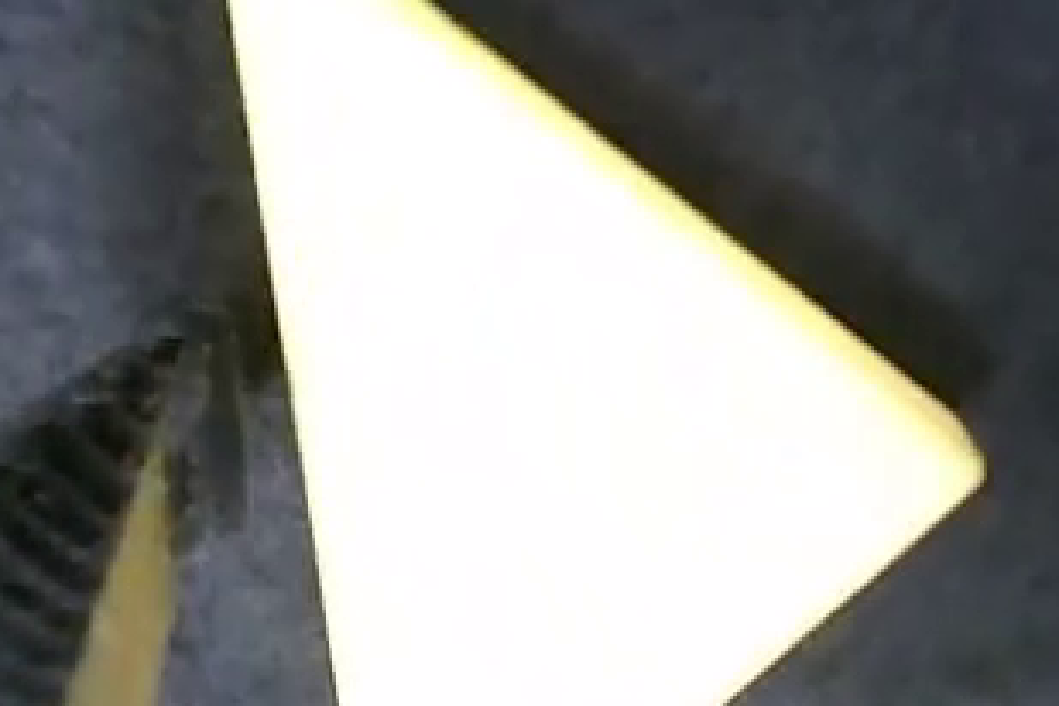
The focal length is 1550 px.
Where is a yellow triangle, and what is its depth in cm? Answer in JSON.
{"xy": [553, 419], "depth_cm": 11.6}
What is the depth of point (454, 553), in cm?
12.2
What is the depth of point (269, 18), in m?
0.11
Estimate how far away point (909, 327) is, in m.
0.12
